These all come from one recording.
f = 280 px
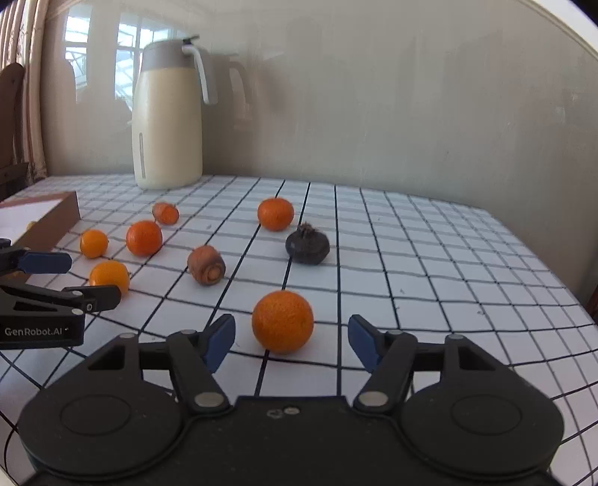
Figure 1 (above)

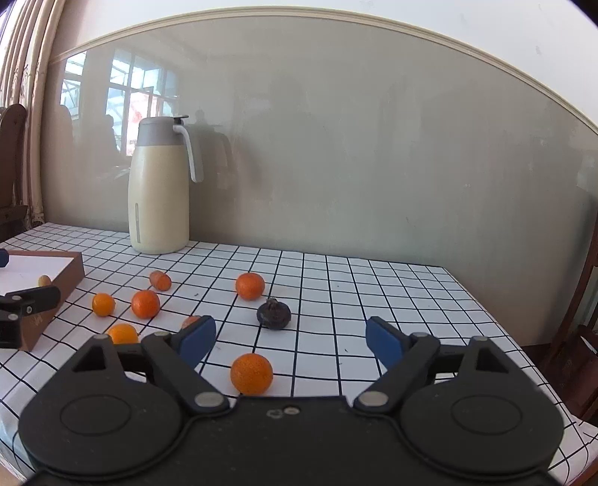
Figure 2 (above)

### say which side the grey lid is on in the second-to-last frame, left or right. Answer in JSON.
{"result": "left"}

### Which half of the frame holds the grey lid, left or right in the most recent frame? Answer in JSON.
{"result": "left"}

